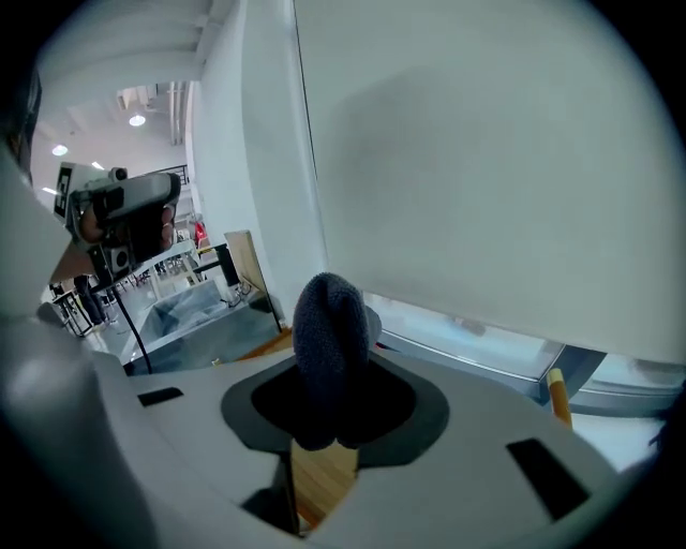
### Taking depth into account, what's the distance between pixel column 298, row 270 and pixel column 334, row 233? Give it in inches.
about 7.2 in

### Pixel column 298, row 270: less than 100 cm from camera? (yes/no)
yes

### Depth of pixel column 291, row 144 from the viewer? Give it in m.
about 0.456 m

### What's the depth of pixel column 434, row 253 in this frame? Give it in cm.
about 33.8 cm

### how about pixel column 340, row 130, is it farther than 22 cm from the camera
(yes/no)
yes

